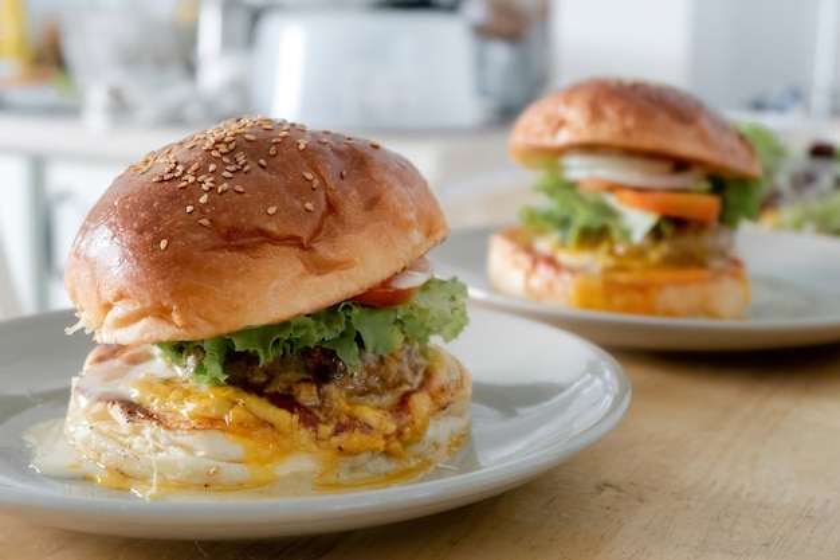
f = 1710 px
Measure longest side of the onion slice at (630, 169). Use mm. Somewhere around 58 mm.
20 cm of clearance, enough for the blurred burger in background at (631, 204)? Yes
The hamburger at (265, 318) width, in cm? I'd put it at 10.9 cm.
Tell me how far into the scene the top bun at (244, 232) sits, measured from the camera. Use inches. I'd say 19.1 in.
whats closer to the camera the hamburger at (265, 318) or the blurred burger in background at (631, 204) The hamburger is the nearer one.
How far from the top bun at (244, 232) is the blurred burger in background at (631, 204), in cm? They're about 23.8 cm apart.
